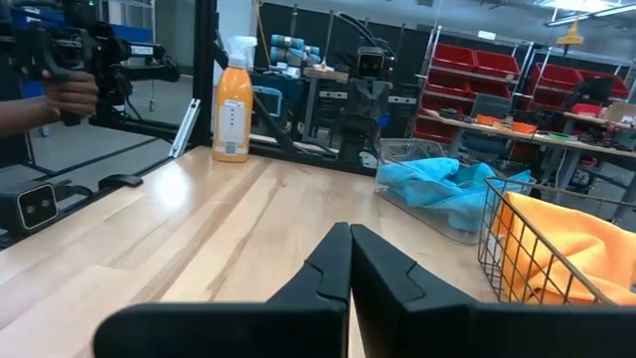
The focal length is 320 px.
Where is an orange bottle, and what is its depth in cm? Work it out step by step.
Location: (235, 94)
Opposite edges: (229, 161), (239, 36)
Size in pixels = sqrt((239 - 229)**2 + (161 - 36)**2) = 125 px
Physical size ~ 25.0 cm
Depth = focal length * physical size / size in pixels = 320 * 25.0 / 125 = 64.0 cm
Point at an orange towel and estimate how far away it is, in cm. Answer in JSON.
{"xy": [594, 244], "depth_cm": 37.7}
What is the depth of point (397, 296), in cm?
6.2
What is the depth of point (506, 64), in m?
3.63
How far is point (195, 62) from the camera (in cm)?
70.3
